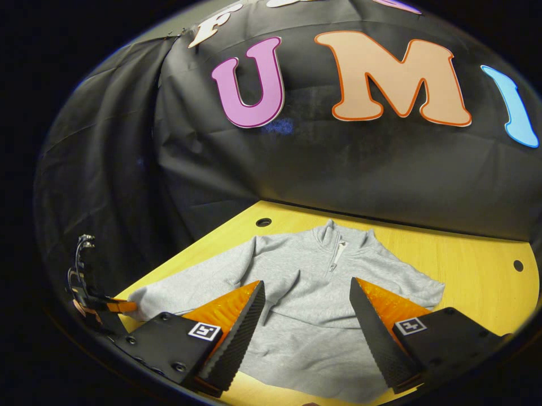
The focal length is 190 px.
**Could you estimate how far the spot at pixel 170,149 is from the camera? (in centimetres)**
Somewhere near 68.9 centimetres.

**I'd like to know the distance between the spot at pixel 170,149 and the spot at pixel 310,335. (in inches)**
Estimated: 34.0 inches.

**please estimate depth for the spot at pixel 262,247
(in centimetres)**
I'd estimate 46.4 centimetres.

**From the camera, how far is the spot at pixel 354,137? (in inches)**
I'd say 15.1 inches.

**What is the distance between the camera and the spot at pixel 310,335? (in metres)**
Maybe 0.213 metres.

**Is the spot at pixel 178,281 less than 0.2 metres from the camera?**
No.

